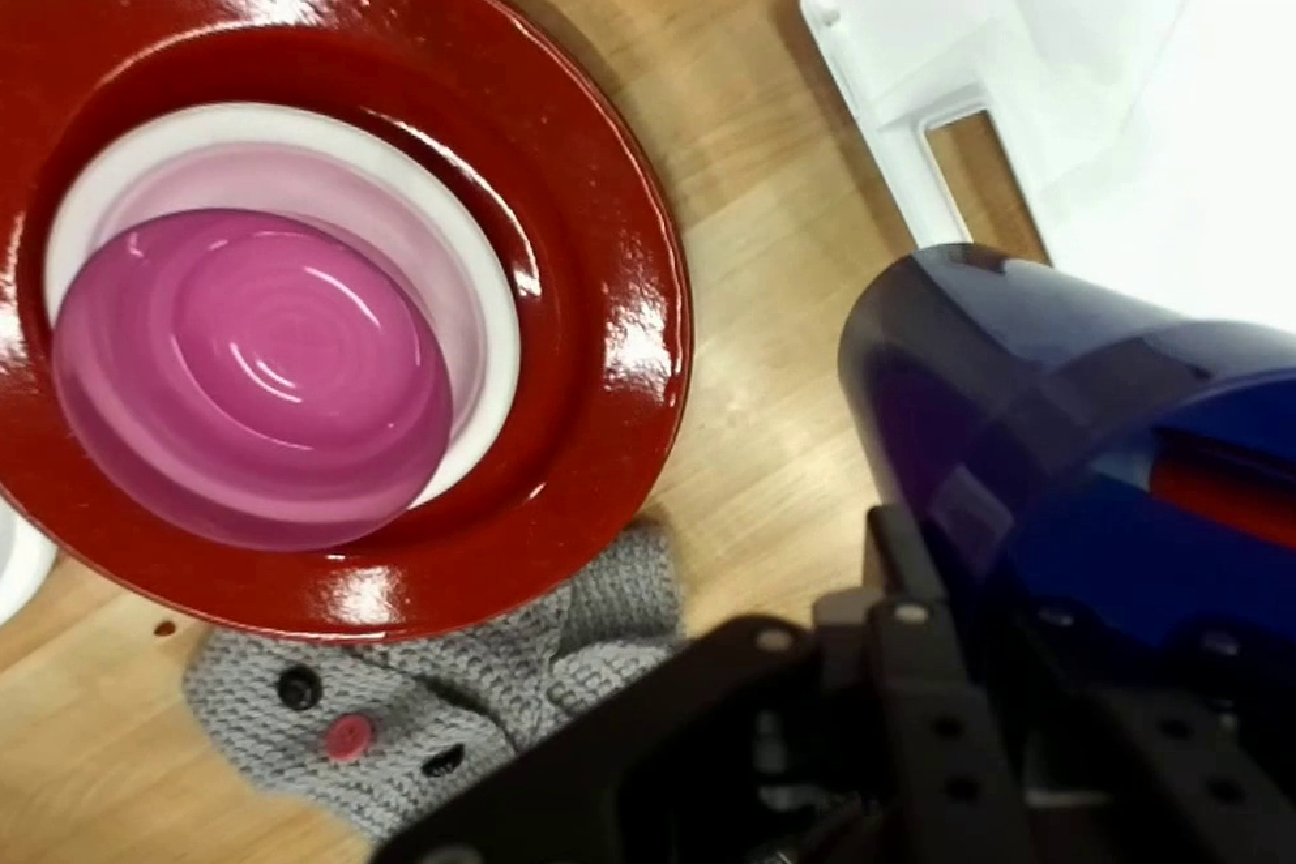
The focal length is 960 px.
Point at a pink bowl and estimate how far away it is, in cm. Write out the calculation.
Position in the image: (249, 360)
Edges: (166, 519), (337, 241)
Size in pixels = sqrt((337 - 166)^2 + (519 - 241)^2) = 326 px
Real size ≈ 11.2 cm
Distance from the camera = focal length * real size / size in pixels = 960 * 11.2 / 326 = 33.0 cm
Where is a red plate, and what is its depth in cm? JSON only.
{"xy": [52, 73], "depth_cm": 28.9}
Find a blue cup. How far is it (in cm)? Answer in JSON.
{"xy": [1014, 370], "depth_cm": 16.8}
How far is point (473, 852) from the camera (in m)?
0.085
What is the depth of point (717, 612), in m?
0.425
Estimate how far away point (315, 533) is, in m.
0.345
